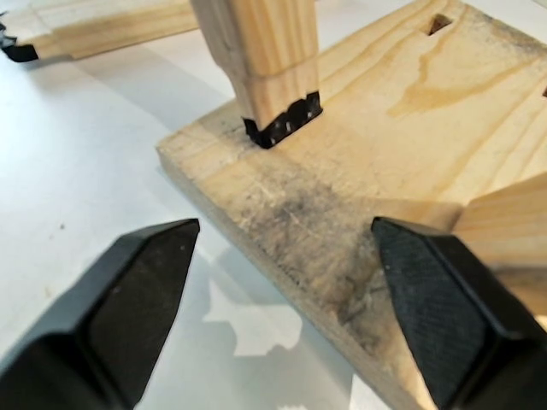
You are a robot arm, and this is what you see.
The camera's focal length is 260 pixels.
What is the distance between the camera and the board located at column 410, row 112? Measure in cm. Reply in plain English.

Along the camera's viewing axis, the board located at column 410, row 112 is 14.5 centimetres out.

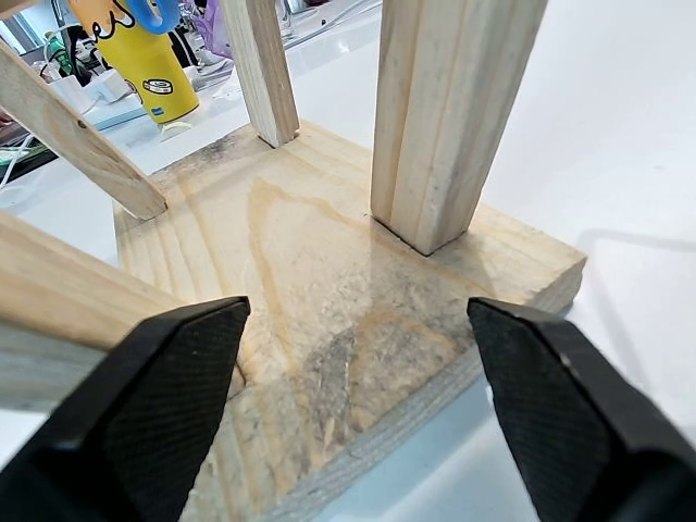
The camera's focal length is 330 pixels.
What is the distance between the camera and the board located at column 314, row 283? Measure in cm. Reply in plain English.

Along the camera's viewing axis, the board located at column 314, row 283 is 12.6 centimetres out.

